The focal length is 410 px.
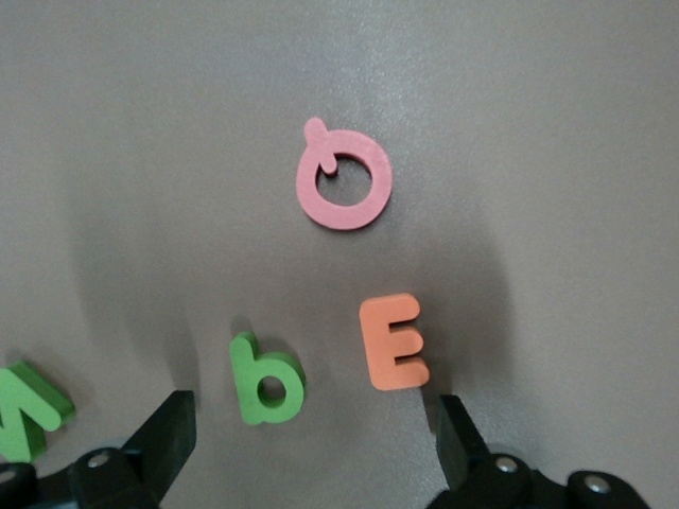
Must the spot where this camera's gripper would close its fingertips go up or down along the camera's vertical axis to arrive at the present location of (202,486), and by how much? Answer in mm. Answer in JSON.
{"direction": "down", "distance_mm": 28}

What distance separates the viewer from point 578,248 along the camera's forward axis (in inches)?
5.55

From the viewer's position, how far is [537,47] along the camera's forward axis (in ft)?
0.45

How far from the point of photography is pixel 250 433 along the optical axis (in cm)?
15.8

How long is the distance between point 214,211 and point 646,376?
165mm

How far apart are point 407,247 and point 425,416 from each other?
2.48 inches

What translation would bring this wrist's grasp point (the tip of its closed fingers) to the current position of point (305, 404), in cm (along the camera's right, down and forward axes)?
(-0.4, -0.7, -0.9)

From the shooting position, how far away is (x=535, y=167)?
14.0 centimetres

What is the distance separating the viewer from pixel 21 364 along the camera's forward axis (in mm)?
161

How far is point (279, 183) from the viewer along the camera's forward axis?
0.15 m

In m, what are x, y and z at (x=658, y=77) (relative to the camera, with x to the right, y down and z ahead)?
(0.103, -0.059, 0.134)

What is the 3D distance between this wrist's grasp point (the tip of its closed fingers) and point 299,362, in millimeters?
27

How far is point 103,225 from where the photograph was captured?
0.15 m

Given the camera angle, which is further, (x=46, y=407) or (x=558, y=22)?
(x=46, y=407)

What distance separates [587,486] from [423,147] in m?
0.11

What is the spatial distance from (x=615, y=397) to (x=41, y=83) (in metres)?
0.24

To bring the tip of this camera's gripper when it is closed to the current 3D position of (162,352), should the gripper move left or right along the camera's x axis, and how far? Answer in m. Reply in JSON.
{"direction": "left", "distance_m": 0.059}

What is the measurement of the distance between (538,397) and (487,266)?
5.1 cm

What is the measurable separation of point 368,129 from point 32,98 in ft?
0.41

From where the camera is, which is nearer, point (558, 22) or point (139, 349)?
point (558, 22)

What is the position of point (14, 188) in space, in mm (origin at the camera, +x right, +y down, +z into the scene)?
(-125, -27, 155)

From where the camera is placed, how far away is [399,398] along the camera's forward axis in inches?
5.97

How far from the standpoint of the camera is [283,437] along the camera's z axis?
0.16m

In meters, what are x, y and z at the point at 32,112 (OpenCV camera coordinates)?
(-0.116, -0.054, 0.152)
